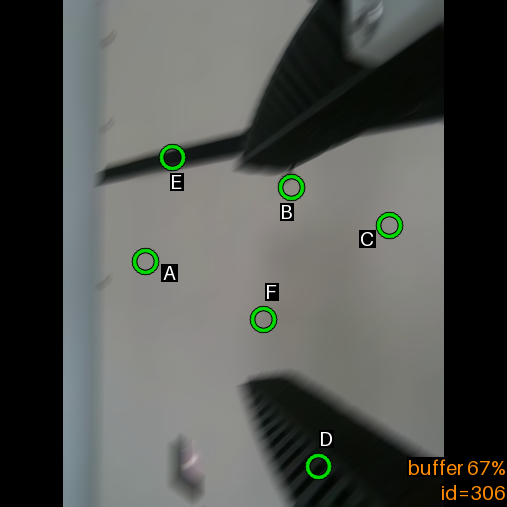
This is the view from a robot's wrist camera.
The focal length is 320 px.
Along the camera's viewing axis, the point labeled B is 309 millimetres out.
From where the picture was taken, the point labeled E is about 413 millimetres away.
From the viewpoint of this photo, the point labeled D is 77 millimetres away.
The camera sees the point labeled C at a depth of 255 millimetres.
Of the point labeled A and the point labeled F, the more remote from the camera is the point labeled A.
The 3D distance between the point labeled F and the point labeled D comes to 252 millimetres.
